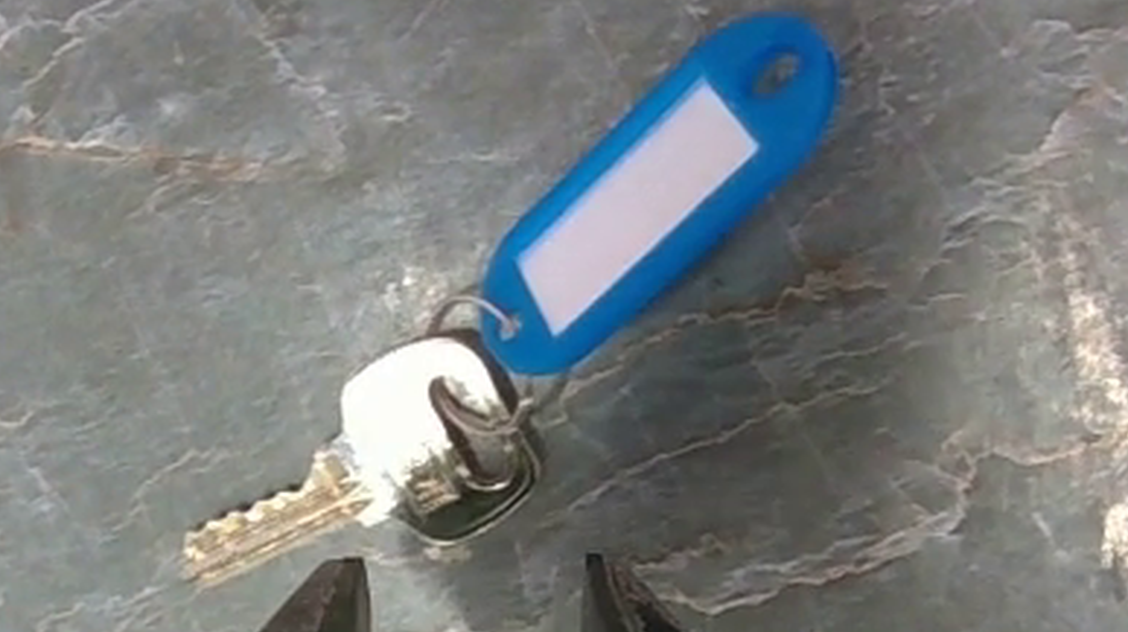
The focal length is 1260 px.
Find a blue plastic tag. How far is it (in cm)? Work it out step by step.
Location: (689, 164)
Edge pixels: (493, 351), (819, 35)
Apparent span = √((819 − 493)² + (351 − 35)²) = 454 px
Real span ≈ 4.8 cm
Depth = focal length × real span ÷ apparent span = 1260 × 4.8 ÷ 454 = 13.3 cm
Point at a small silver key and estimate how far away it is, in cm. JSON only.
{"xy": [429, 458], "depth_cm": 15.8}
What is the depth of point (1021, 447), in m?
0.14
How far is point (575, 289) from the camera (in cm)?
13.8
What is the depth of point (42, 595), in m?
0.18
